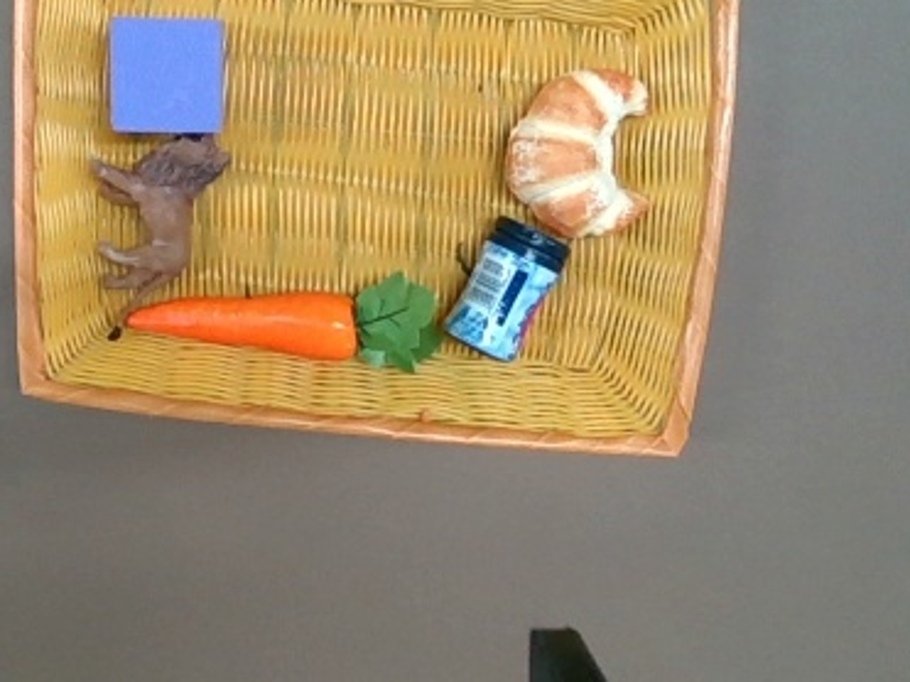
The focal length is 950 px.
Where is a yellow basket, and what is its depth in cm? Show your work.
Position in the image: (391, 40)
Edge pixels: (18, 143), (722, 205)
Size in the image = sqrt((722 - 18)^2 + (205 - 143)^2) = 707 px
Actual size: about 38.9 cm
Depth = focal length * actual size / size in the image = 950 * 38.9 / 707 = 52.3 cm
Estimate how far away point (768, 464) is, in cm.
61.5
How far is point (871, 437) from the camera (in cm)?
61.2
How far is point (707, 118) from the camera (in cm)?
52.6
